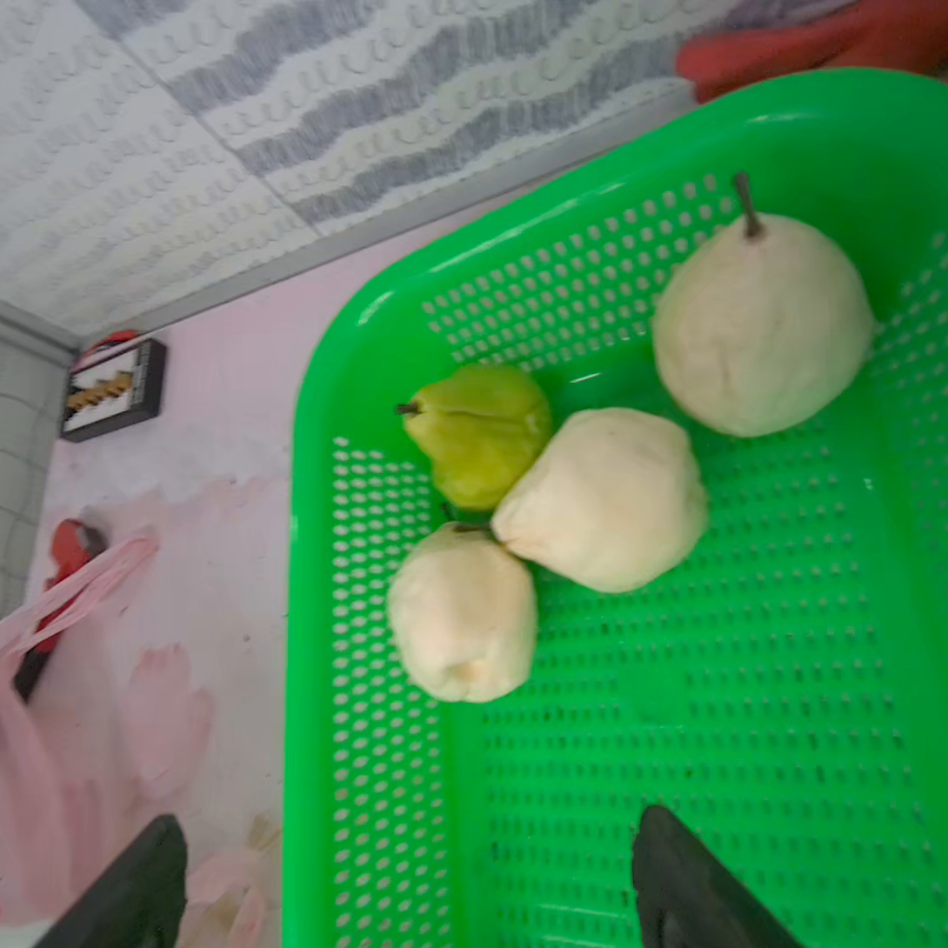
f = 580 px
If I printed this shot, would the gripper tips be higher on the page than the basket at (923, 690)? no
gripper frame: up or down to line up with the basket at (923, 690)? down
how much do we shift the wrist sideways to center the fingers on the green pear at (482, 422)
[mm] 35 millimetres right
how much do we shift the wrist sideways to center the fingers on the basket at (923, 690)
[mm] 187 millimetres right
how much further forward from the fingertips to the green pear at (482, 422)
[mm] 194 millimetres
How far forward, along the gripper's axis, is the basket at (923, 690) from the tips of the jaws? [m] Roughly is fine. 0.10 metres
